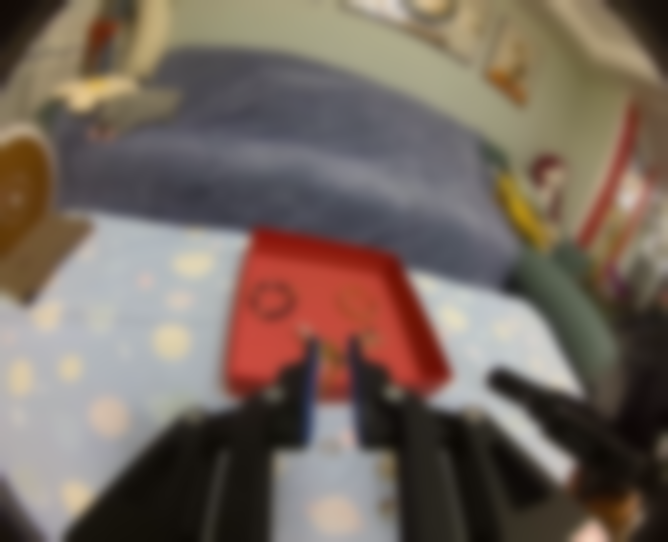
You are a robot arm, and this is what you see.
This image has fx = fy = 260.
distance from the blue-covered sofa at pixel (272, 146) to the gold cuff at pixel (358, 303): 83.4 cm
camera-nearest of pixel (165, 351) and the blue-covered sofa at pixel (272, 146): pixel (165, 351)
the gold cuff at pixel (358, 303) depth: 38.2 cm
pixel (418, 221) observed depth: 91.4 cm
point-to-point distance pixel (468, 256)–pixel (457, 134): 87.8 cm
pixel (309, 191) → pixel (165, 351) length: 68.7 cm
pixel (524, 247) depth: 114.6 cm
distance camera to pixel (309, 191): 79.9 cm
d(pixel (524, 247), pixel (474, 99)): 109.3 cm
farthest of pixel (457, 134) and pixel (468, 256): pixel (457, 134)
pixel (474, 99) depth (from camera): 128.5 cm
